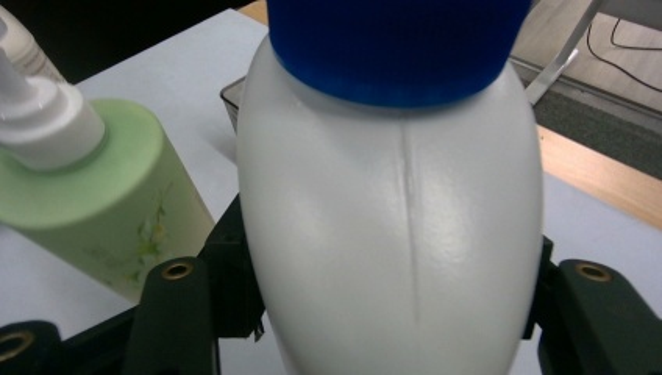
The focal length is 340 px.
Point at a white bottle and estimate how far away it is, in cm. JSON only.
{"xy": [392, 183], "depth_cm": 6.8}
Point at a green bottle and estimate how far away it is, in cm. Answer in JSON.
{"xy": [100, 199], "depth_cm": 14.3}
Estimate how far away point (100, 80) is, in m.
0.478
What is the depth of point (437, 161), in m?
0.071
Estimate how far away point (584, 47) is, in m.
1.600
